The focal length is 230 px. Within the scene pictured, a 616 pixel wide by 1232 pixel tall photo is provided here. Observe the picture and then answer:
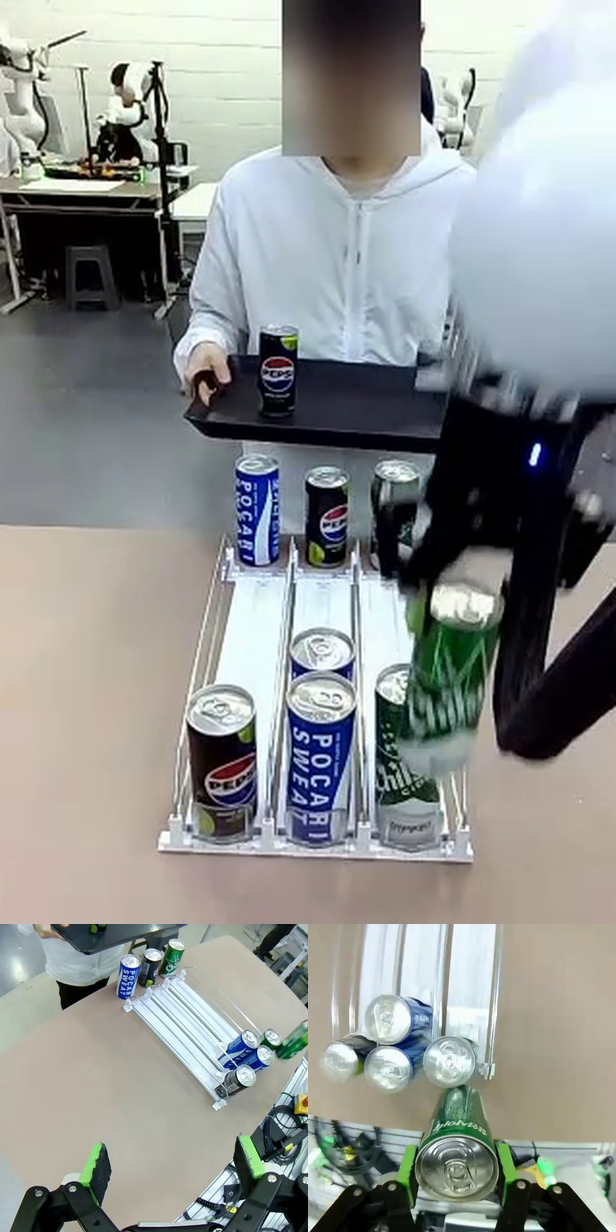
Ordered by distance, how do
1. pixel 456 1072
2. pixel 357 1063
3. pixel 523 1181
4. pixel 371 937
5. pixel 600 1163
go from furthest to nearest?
pixel 600 1163 → pixel 371 937 → pixel 357 1063 → pixel 456 1072 → pixel 523 1181

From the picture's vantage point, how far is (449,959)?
0.330 metres

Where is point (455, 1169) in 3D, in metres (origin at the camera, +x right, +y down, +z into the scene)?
(-0.003, 0.049, 0.119)

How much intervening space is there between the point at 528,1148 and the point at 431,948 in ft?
1.669

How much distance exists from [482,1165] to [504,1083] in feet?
0.900

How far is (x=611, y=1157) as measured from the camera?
0.547 m

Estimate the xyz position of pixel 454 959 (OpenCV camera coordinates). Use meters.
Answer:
(-0.012, -0.182, 0.329)

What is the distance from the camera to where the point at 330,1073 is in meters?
0.269

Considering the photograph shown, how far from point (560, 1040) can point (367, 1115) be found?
1.230 ft

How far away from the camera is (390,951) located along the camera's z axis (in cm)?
33.0

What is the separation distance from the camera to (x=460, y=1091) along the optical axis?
0.732 feet

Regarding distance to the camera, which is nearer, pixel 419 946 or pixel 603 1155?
pixel 419 946

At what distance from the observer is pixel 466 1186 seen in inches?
4.73

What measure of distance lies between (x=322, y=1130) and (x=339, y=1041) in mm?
477

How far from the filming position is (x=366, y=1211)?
87mm

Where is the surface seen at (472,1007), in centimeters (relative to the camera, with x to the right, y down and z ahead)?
(1.7, -10.8, 34.5)

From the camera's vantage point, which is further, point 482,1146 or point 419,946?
point 419,946

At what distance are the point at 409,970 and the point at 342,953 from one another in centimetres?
14.3

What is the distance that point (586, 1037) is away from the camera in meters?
0.351

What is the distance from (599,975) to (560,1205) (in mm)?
379

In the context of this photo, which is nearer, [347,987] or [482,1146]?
[482,1146]

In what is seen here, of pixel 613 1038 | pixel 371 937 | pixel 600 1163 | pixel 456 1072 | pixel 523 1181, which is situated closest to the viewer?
pixel 523 1181

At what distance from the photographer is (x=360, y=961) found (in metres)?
0.342
